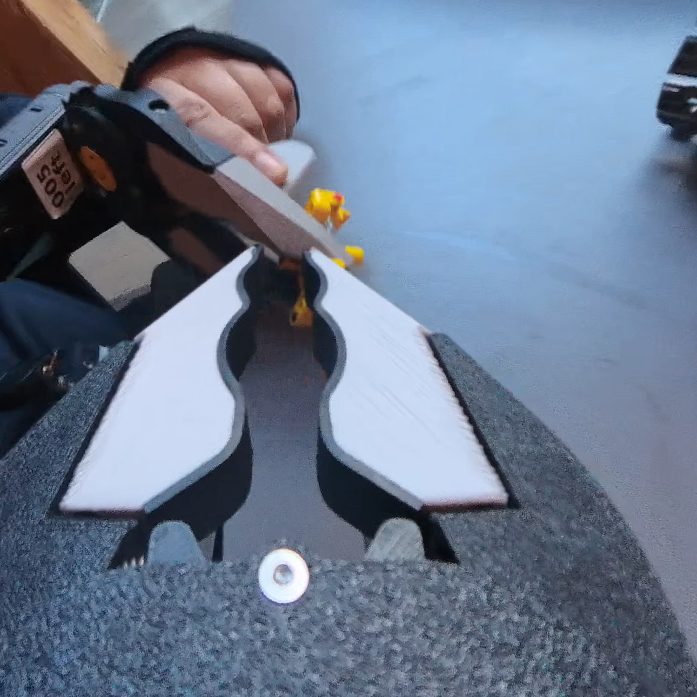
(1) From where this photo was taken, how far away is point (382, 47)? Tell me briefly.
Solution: 26.7 cm, roughly.
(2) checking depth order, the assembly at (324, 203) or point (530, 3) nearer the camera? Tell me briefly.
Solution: It's the assembly at (324, 203).
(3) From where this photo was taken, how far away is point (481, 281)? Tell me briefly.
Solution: Looks like 18.9 cm.
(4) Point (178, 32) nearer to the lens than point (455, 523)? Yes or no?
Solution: no
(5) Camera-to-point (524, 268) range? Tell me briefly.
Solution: Somewhere near 18.4 cm.
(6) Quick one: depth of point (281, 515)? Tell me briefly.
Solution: I'd estimate 18.4 cm.
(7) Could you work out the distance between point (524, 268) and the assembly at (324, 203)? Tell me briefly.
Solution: Close to 8.5 cm.
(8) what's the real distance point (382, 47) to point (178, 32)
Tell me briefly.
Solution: ~13.5 cm
